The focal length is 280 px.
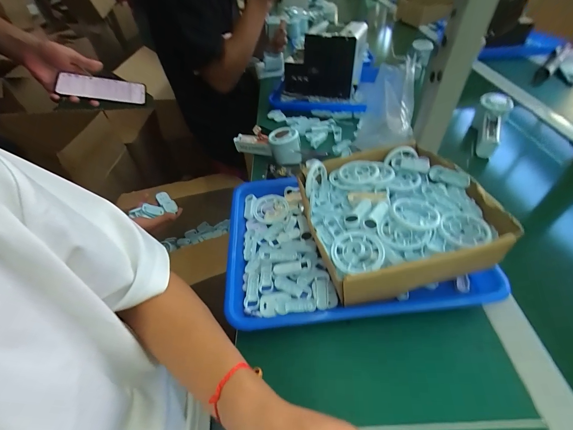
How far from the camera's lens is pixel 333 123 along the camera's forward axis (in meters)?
0.62

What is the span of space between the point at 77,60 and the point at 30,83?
1242 millimetres

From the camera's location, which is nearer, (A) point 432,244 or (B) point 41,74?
(A) point 432,244

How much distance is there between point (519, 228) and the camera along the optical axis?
0.29 meters

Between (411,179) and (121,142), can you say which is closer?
(411,179)

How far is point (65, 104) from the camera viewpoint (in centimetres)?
107.9

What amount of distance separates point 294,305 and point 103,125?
1.23 metres

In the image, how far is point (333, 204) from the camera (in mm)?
380

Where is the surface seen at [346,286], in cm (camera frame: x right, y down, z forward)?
(6.4, 7.6, 29.4)

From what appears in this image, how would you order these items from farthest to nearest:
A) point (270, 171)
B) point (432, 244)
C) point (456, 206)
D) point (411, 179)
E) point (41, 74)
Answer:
point (41, 74) > point (270, 171) > point (411, 179) > point (456, 206) > point (432, 244)

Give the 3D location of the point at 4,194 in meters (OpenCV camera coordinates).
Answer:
(-0.170, -0.012, 0.167)

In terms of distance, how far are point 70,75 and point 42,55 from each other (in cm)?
5.0

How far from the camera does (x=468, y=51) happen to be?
14.66 inches

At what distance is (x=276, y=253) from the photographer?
0.39m

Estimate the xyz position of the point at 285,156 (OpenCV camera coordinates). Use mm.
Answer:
(-1, -109, 519)

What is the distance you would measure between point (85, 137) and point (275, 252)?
1197mm

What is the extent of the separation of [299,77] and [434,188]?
514 millimetres

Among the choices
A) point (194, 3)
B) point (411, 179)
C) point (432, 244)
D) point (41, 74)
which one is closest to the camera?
point (432, 244)

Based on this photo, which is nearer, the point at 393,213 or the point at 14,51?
the point at 393,213

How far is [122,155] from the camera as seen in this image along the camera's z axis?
1.25m

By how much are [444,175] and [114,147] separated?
1.31 meters

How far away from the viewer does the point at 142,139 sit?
4.111 ft

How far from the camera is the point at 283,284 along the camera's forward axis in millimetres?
367
